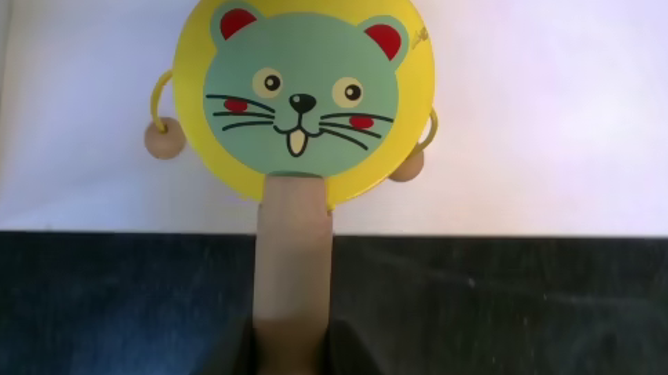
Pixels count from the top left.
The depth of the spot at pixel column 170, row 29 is 6.7 inches.
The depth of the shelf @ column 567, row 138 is 8.3 inches.
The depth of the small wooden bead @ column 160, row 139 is 6.4 inches.
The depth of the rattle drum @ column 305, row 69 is 3.2 inches.
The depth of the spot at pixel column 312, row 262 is 3.3 inches.
